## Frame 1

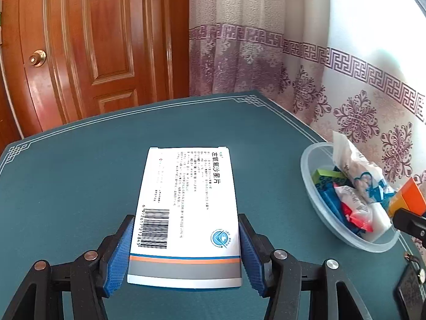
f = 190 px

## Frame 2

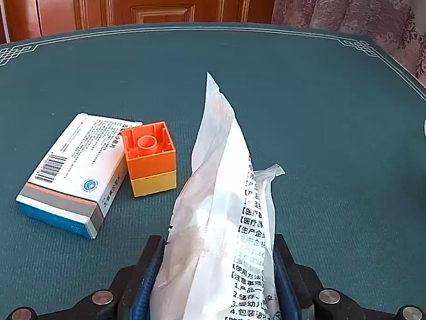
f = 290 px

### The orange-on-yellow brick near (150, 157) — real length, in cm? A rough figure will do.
roughly 5 centimetres

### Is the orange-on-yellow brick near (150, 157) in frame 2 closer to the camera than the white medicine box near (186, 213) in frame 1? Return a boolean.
false

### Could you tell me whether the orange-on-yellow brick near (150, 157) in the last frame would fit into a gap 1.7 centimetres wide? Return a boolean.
false

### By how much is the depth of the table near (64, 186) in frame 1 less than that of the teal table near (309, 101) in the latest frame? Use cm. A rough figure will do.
6 centimetres

